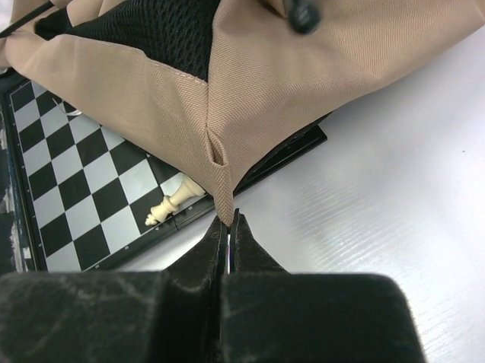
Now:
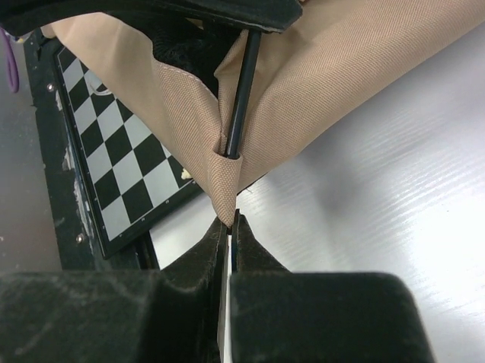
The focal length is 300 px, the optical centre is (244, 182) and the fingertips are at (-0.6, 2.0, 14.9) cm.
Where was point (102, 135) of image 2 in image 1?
[56, 179]
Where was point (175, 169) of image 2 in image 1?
[138, 215]
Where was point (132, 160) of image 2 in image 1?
[89, 205]
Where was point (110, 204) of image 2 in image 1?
[57, 250]
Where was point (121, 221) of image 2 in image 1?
[70, 268]
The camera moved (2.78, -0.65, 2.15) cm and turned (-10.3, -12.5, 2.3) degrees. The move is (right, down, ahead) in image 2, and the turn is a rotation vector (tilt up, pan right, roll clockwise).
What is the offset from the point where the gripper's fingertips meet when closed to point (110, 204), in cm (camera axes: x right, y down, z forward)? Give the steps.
Match in image 1: (57, 250)
Lens distortion: small
Corrected for the turn = (57, 250) rotated by (10.3, 12.5, -2.3) degrees = (143, 196)
Parallax in x = 143 - 110 = 33 px
Pixels from centre = 143 - 244 = -101 px
Depth = (focal length × move right - pixels from centre × move ahead) / parallax = (300 × 2.78 - (-101) × 2.15) / 33 = (834 - (-217.15)) / 33 = 1051.15 / 33 = 31.9 cm
Right of the camera = (x - centre x) × depth / focal length = (110 - 244) × 31.9 / 300 = -14.2 cm
Down from the camera = (y - centre y) × depth / focal length = (204 - 182) × 31.9 / 300 = 2.3 cm
Offset = (right, down, depth) - fingertips = (-14.2, 2.3, 31.9) - (-0.6, 2.0, 14.9) = (-13.6, 0.3, 17.0) cm
Between the fingers? no
